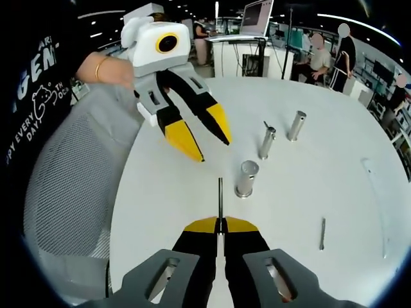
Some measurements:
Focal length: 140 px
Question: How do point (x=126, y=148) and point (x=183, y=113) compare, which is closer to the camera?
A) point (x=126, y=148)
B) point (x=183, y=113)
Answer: A

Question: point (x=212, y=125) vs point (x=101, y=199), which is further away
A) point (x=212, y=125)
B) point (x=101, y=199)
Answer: B

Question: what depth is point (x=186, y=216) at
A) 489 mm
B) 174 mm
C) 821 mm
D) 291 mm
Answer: B

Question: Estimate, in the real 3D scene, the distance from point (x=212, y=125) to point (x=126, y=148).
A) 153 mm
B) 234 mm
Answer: B

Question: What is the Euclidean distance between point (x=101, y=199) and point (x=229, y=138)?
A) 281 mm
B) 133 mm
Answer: A

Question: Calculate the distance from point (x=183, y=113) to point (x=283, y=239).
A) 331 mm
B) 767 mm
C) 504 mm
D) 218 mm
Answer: A

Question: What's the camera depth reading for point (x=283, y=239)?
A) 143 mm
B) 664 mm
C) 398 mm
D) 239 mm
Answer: A

